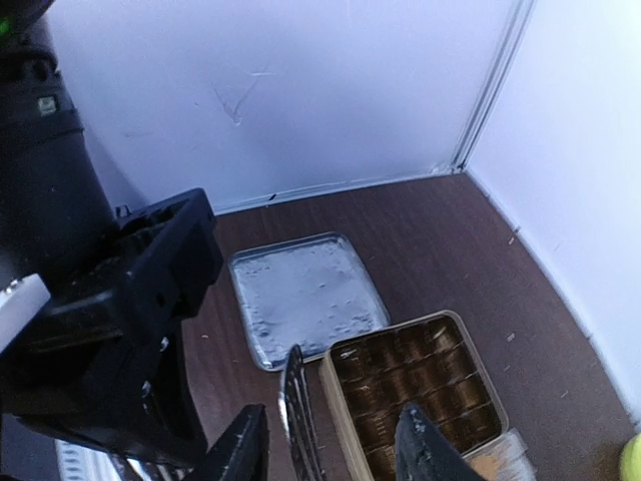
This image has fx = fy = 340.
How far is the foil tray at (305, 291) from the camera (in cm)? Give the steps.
True size: about 19.1 cm
Edges: (241, 316), (370, 279)
Apparent size = sqrt((370 - 241)^2 + (316 - 279)^2) = 134 px
Distance from the camera = focal length * true size / apparent size = 340 * 19.1 / 134 = 48.5 cm
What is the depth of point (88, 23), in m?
0.289
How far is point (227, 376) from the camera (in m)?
0.382
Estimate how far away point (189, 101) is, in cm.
43.7
